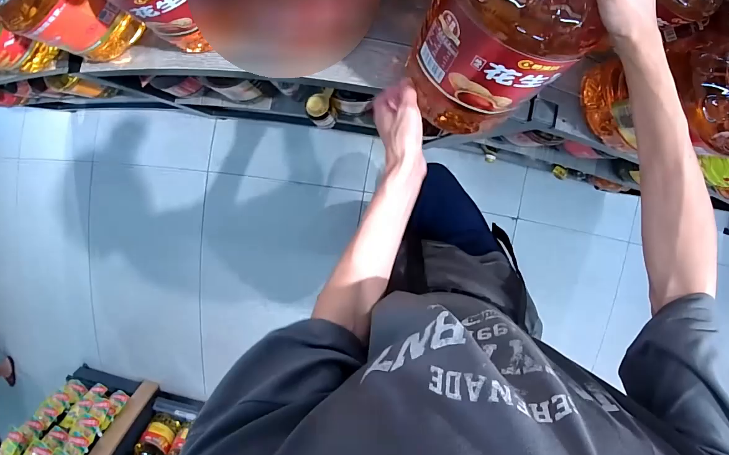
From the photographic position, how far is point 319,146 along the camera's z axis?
1.368 m

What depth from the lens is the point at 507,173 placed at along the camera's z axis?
1.374 m

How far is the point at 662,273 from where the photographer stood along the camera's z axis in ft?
0.846

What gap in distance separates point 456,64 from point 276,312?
1283 millimetres

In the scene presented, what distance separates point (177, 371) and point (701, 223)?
71.97 inches

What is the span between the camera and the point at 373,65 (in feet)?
1.659

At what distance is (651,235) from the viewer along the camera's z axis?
0.266 meters

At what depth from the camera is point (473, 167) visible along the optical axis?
1.372 m

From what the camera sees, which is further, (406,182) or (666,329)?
(406,182)

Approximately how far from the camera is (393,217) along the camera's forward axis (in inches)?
16.48

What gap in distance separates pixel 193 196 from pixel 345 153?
2.054 feet

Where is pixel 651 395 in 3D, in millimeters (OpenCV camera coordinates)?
(225, 135, 220)

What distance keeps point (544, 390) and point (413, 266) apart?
0.948 feet

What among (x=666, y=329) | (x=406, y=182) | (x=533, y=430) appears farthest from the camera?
(x=406, y=182)

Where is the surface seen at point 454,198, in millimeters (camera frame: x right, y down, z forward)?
(183, -62, 771)

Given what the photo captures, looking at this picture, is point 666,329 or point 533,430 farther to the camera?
point 666,329

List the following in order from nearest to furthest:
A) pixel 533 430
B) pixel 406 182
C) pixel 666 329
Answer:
pixel 533 430, pixel 666 329, pixel 406 182

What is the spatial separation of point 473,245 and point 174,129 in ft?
4.261

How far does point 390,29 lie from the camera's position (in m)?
0.499

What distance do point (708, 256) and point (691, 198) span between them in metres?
0.054

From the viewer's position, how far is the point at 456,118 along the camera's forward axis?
441 millimetres

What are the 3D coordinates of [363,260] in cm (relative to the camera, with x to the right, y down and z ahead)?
(-0.1, 3.5, 40.7)
